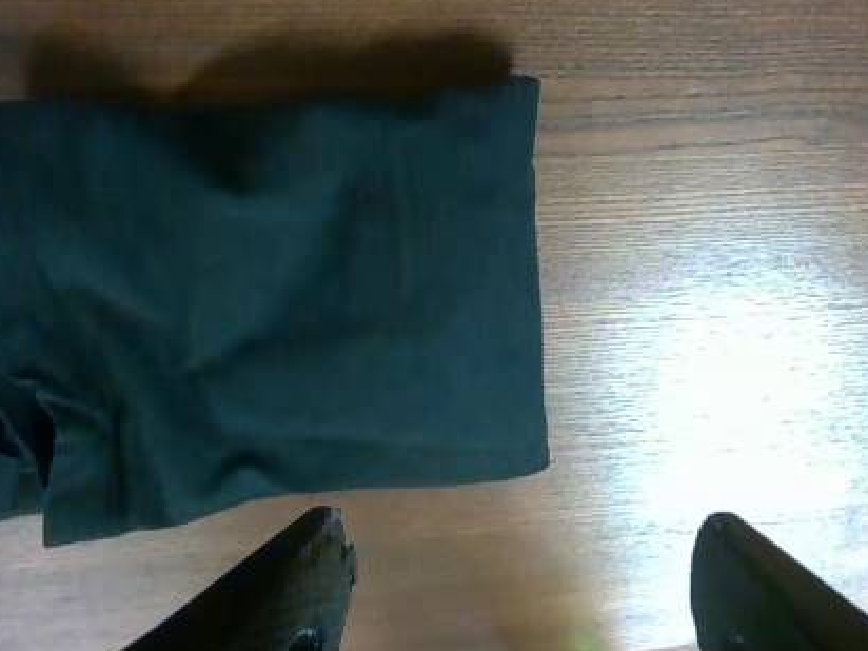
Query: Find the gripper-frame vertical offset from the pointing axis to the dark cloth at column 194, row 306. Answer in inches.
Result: Move the gripper 1.2 inches down.
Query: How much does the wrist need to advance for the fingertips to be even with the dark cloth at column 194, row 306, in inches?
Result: Still 5.5 inches.
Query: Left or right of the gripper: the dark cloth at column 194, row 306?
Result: Going by the photo, left.
